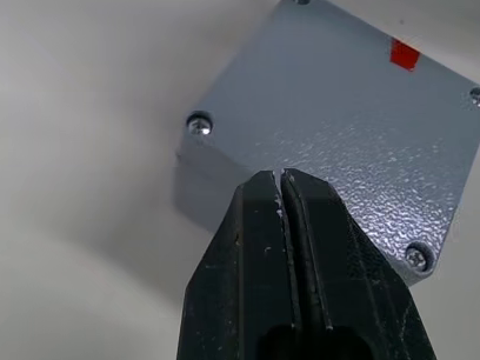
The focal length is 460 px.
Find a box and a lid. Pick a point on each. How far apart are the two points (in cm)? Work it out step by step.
Box: pixel (204, 184), depth: about 12.7 cm
Lid: pixel (351, 119), depth: about 12.4 cm
Offset across the image: about 4.3 cm
Depth offset = 12.7 - 12.4 = 0.3 cm
Straight-line distance = sqrt(offset across the image^2 + depth offset^2) = sqrt(4.3^2 + 0.3^2) = 4.3 cm
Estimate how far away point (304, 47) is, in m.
0.134
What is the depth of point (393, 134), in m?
0.124
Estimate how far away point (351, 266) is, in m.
0.062
